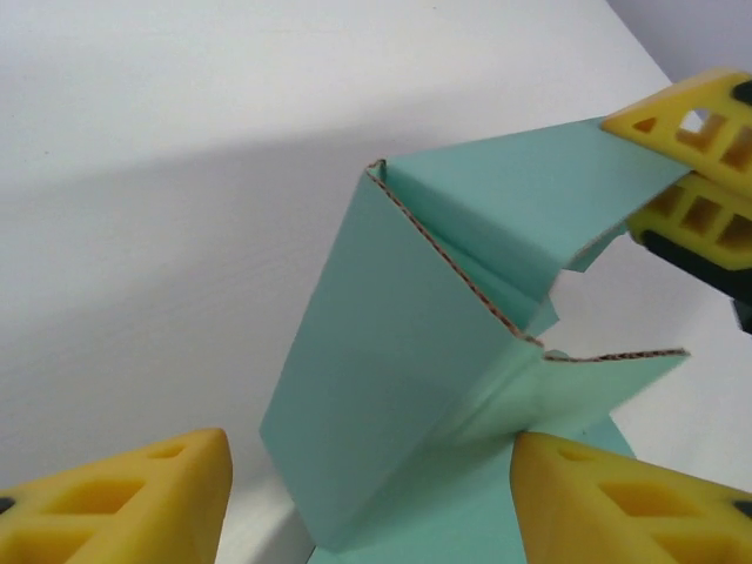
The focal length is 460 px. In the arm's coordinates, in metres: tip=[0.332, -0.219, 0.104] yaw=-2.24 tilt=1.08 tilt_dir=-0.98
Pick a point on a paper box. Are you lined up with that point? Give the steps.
Paper box: pixel (416, 351)
Where the gripper would land if it went straight down: (381, 452)
Offset right in the image: about -0.009 m (measured parallel to the ground, though from here the point appears right of the landing spot)
Offset up in the image: about 0.011 m
Image right, in the arm's axes = (cos(yaw), sin(yaw)) = (cos(-2.24), sin(-2.24)) = (-0.620, -0.784)
Image up, in the arm's axes = (-sin(yaw), cos(yaw)) = (0.784, -0.620)
Move = offset right * image right + offset up * image up = -0.009 * (-0.620, -0.784) + 0.011 * (0.784, -0.620) = (0.014, 0.000) m
Goal = tip + move = (0.332, -0.219) + (0.014, 0.000) = (0.346, -0.219) m
Length of the move = sqrt(0.014^2 + 0.000^2) = 0.014 m
Lined up (within 0.02 m)? 0.014 < 0.02, so yes
